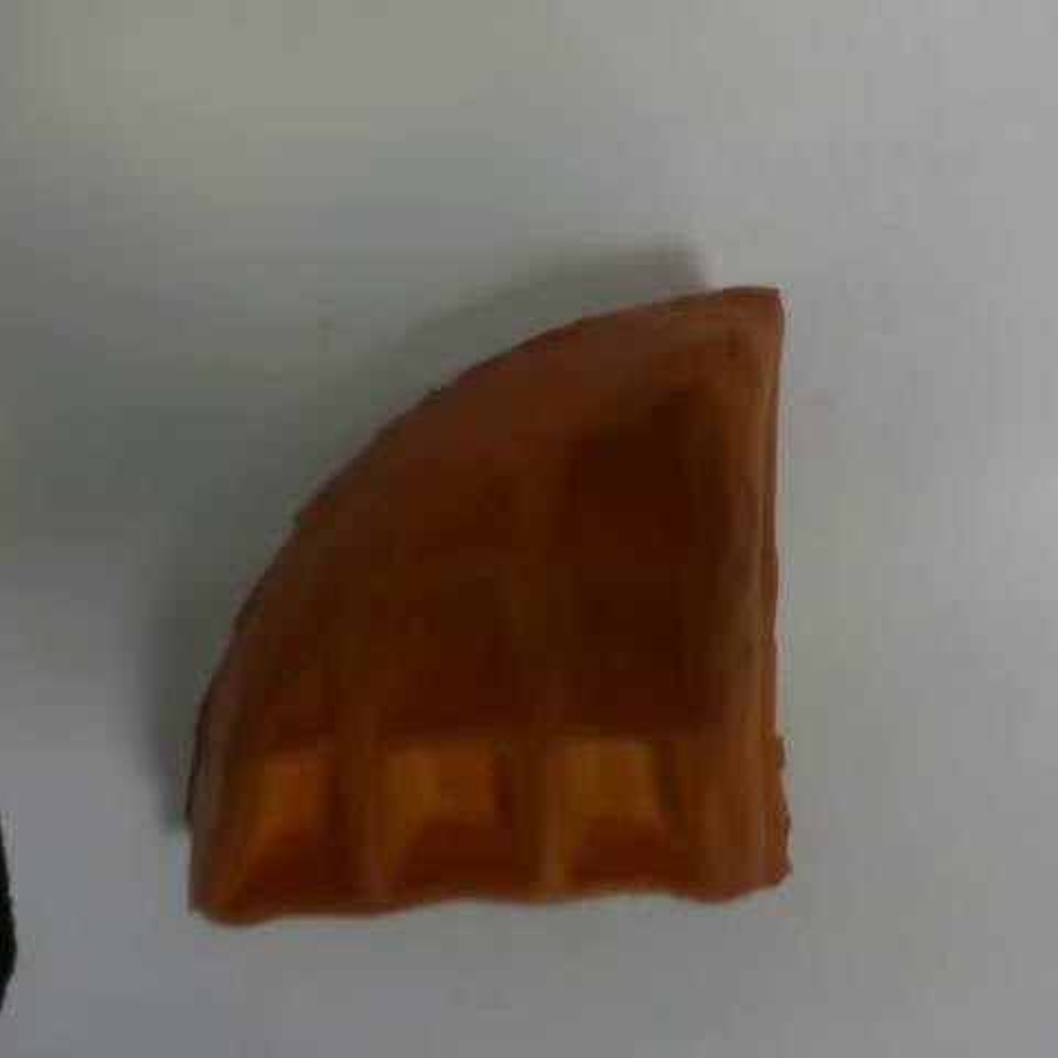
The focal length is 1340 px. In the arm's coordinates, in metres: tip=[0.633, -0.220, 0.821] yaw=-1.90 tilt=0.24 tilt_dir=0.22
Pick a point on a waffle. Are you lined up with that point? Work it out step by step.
Waffle: pixel (512, 640)
Spot straight below the gripper: (570, 700)
Gap right in the image ≈ -0.007 m
Gap up in the image ≈ 0.007 m
Image right, in the arm's axes = (cos(yaw), sin(yaw)) = (cos(-1.90), sin(-1.90)) = (-0.323, -0.946)
Image up, in the arm's axes = (-sin(yaw), cos(yaw)) = (0.946, -0.323)
Move = gap right × image right + gap up × image up = -0.007 × (-0.323, -0.946) + 0.007 × (0.946, -0.323) = (0.009, 0.004) m
Target = tip + move = (0.633, -0.220) + (0.009, 0.004) = (0.642, -0.216) m
Length of the move = √(0.009² + 0.004²) = 0.010 m
Lined up (within 0.02 m)? 0.010 < 0.02, so yes
